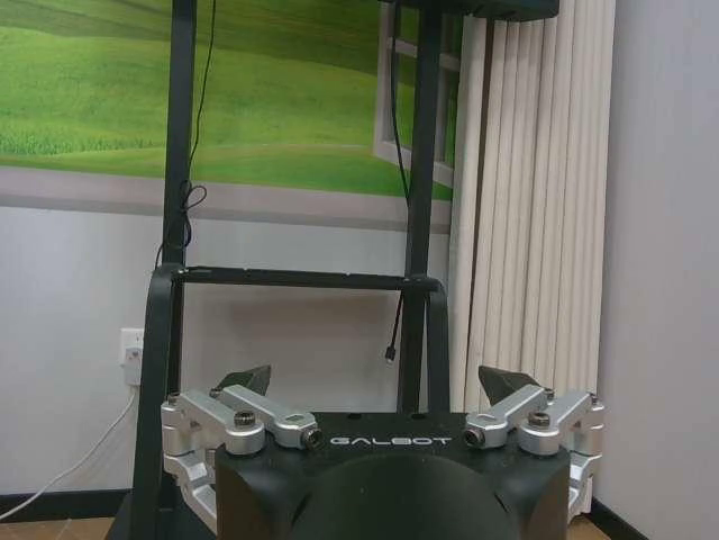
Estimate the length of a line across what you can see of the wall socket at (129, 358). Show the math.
True size ≈ 12.3 cm
Edges: (128, 385), (132, 329)
Apparent size = sqrt((132 - 128)^2 + (385 - 329)^2) = 56 px
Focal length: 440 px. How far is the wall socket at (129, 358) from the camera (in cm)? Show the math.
Distance from the camera = focal length * true size / apparent size = 440 * 12.3 / 56 = 96.6 cm
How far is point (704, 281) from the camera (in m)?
0.83
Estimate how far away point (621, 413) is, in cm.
101.0
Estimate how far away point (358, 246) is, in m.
1.07
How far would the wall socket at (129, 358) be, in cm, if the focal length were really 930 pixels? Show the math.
Distance from the camera = focal length * true size / apparent size = 930 * 12.3 / 56 = 204.3 cm
